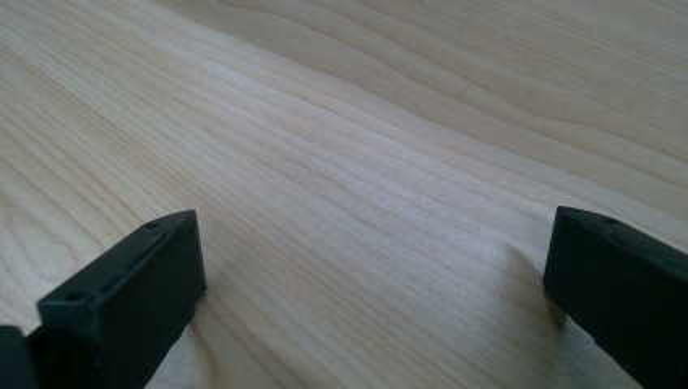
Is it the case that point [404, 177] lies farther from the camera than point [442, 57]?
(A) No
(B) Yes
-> A
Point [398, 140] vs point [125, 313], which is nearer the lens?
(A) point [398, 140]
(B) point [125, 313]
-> B
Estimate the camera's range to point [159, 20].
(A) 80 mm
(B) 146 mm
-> B
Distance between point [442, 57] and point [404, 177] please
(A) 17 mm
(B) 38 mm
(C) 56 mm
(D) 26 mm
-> C
